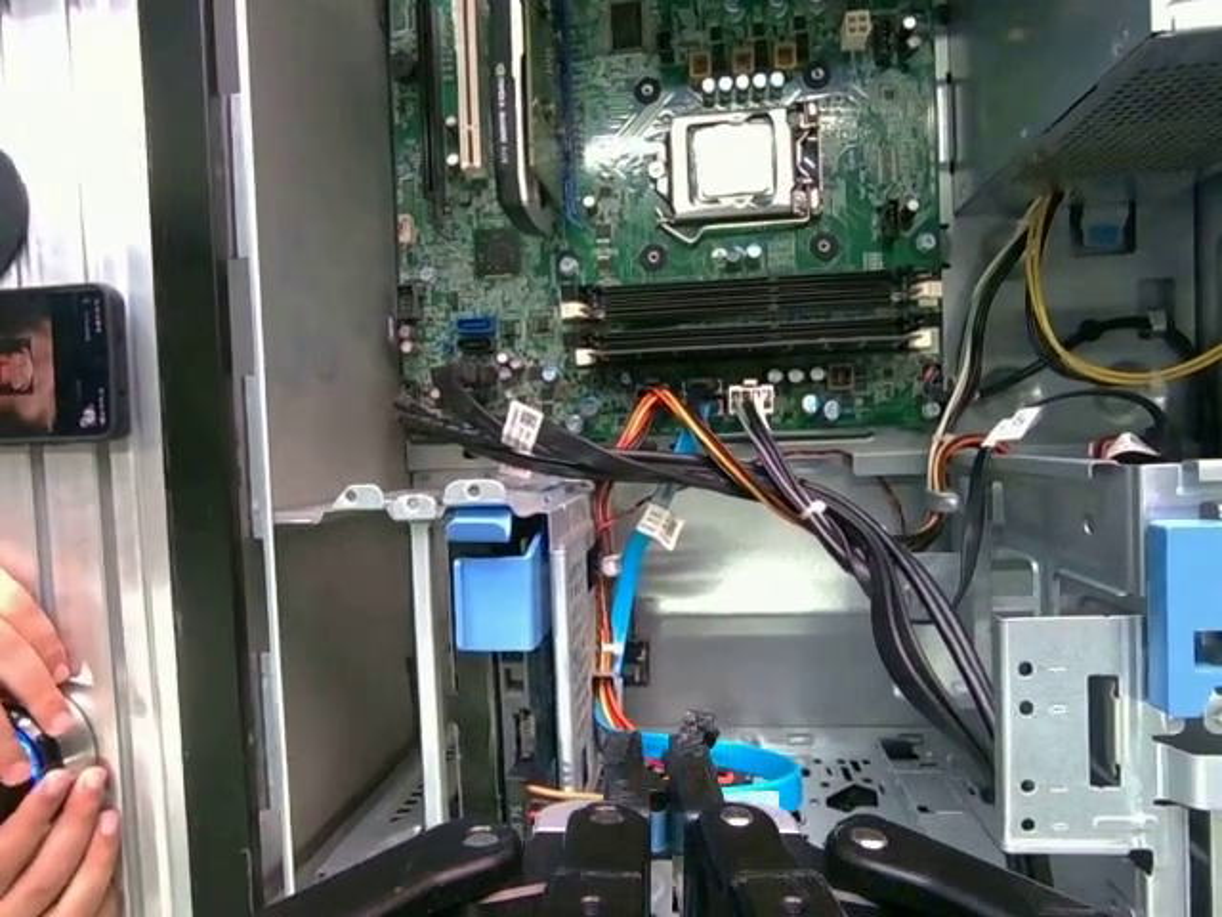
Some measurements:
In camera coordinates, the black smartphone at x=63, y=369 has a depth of 38.4 centimetres.
